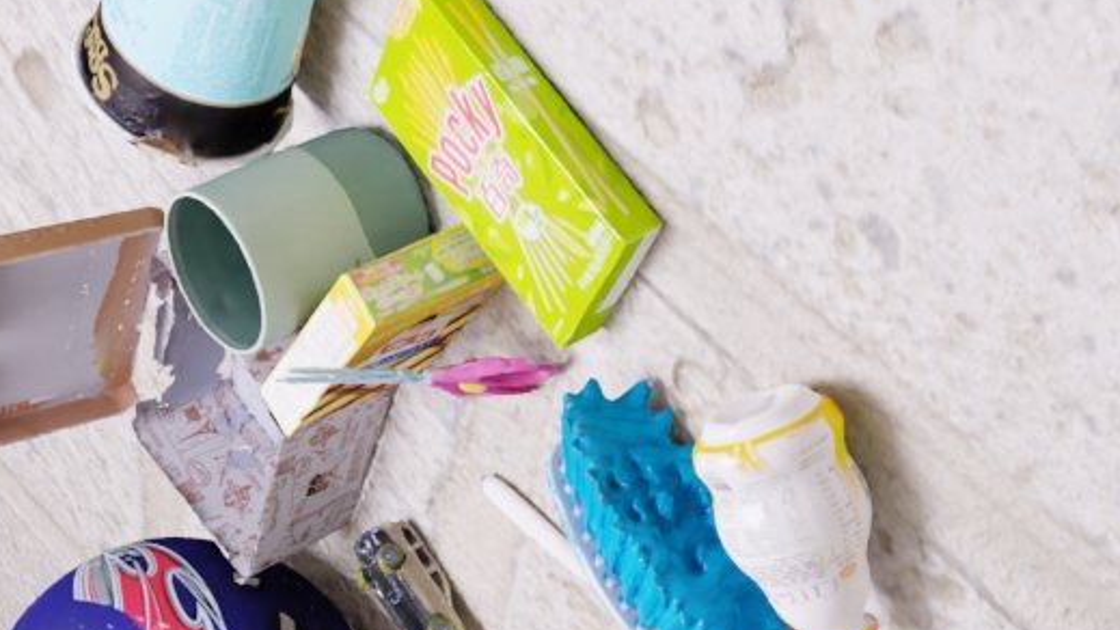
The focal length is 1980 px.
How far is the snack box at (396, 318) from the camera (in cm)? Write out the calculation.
Edge pixels: (261, 395), (498, 271)
Physical size across the line of sight ≈ 13.0 cm
Apparent size = √((498 − 261)² + (395 − 271)²) = 267 px
Depth = focal length × physical size ÷ apparent size = 1980 × 13.0 ÷ 267 = 96.4 cm
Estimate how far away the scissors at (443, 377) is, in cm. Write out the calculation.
Edge pixels: (273, 376), (553, 376)
Physical size across the line of sight ≈ 13.2 cm
Apparent size = 553 − 273 = 280 px
Depth = focal length × physical size ÷ apparent size = 1980 × 13.2 ÷ 280 = 93.3 cm
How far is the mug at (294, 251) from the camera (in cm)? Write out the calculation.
Edge pixels: (180, 291), (421, 178)
Physical size across the line of sight ≈ 13.1 cm
Apparent size = √((421 − 180)² + (291 − 178)²) = 266 px
Depth = focal length × physical size ÷ apparent size = 1980 × 13.1 ÷ 266 = 97.5 cm
